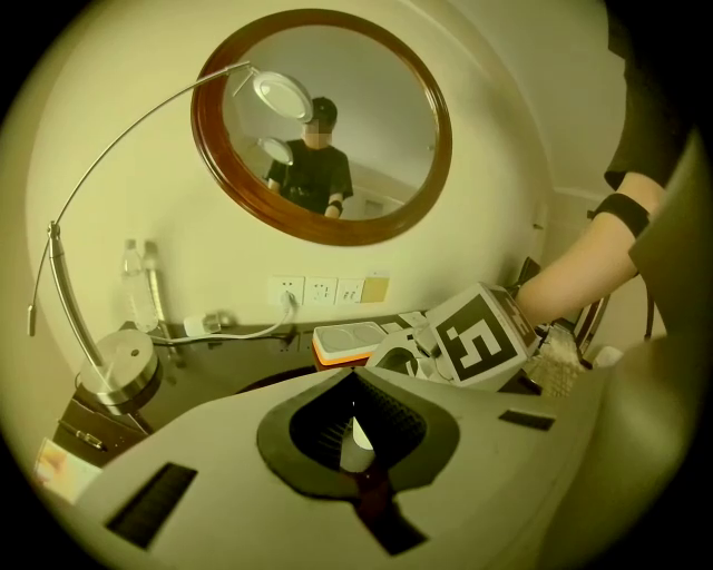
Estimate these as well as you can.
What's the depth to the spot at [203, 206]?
11.2 in

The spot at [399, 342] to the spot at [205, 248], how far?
17.5 in

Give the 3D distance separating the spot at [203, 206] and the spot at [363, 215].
15.8 in

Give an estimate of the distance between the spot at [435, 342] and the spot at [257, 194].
16.0 in

